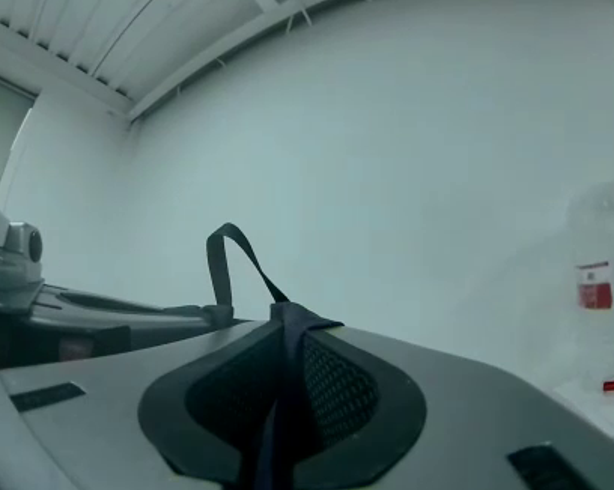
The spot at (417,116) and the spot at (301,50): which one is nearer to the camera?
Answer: the spot at (417,116)
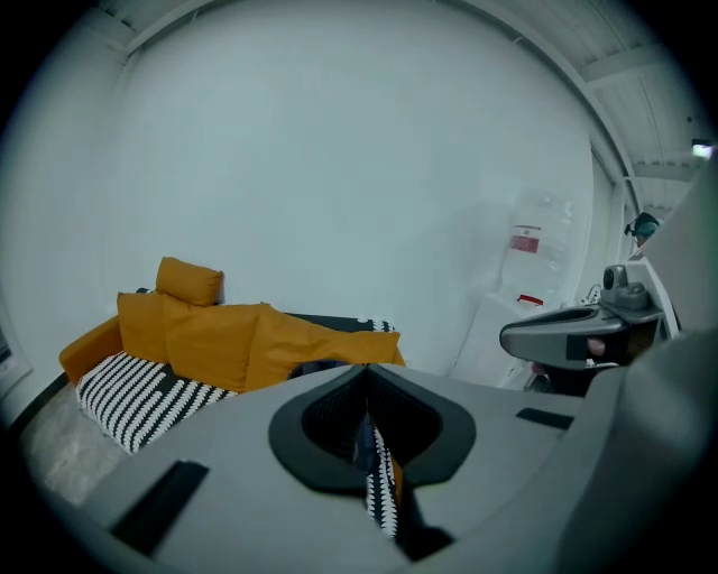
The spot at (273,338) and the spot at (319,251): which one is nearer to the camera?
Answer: the spot at (273,338)
